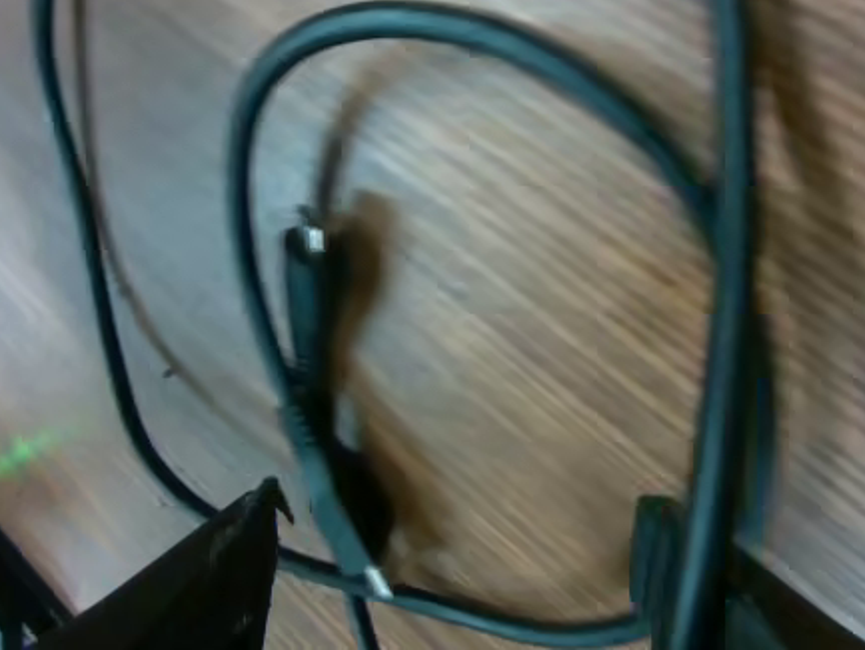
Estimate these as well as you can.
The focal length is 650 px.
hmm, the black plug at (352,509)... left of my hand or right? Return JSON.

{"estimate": "left"}

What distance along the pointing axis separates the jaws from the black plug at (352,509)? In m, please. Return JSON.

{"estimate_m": 0.049}

